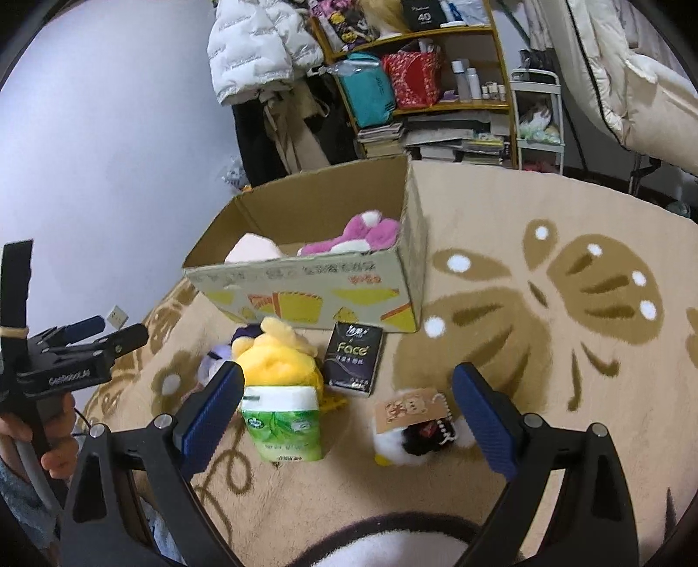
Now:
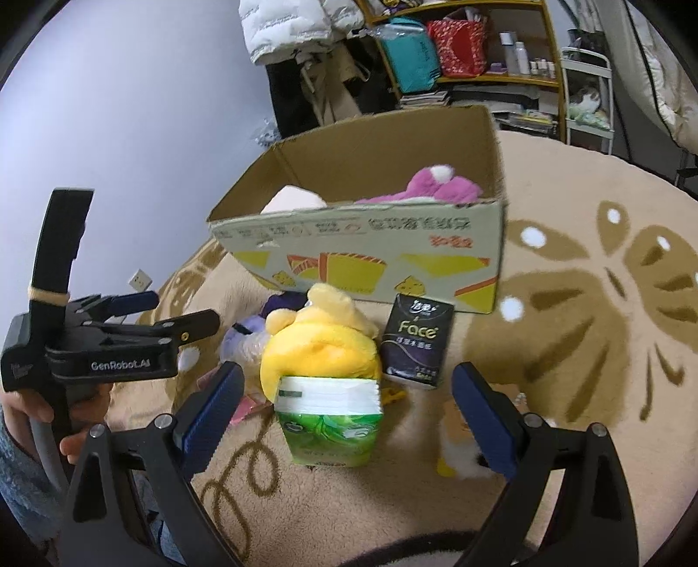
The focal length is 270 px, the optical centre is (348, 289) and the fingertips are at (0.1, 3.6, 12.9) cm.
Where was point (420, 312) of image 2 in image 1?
[354, 335]
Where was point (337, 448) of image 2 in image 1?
[290, 441]
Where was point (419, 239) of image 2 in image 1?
[341, 279]
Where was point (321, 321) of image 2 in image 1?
[271, 344]
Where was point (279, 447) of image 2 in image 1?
[250, 451]
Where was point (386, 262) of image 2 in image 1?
[322, 297]
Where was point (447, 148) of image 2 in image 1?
[378, 194]
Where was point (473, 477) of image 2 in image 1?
[406, 465]
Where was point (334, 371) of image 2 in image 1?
[283, 381]
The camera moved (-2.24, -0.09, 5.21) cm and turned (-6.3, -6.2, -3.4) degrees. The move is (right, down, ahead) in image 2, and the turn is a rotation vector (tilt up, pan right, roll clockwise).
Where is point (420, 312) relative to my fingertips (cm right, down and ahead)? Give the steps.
In image 1: (354, 335)
Lens distortion: small
Without the rotation = (354, 335) rotated by (6.3, 6.2, 3.4) degrees = (381, 306)
Disparity in x = 381 − 420 = -39 px
Pixels from centre = 381 − 348 = 33 px
Depth = (focal length × move right − pixels from centre × move ahead) / disparity = (270 × (-2.24) − 33 × 5.21) / (-39) = (-604.8 − 171.93) / (-39) = -776.73 / (-39) = 19.9 cm
Right of the camera ≈ 5.5 cm
Down from the camera ≈ 1.7 cm
From the fingertips = (right, down, depth) − fingertips = (5.5, 1.7, 19.9) − (0.1, 3.6, 12.9) = (5.4, -1.9, 7.0) cm
Between the fingers? no
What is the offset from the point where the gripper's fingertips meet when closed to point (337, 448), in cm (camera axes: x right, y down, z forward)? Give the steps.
In image 1: (290, 441)
Lens distortion: too large to triangulate
Depth by eye ≈ 13.3 cm
Right of the camera ≈ -0.6 cm
Down from the camera ≈ 9.0 cm
From the fingertips = (right, down, depth) − fingertips = (-0.6, 9.0, 13.3) − (0.1, 3.6, 12.9) = (-0.7, 5.4, 0.4) cm
Between the fingers? no
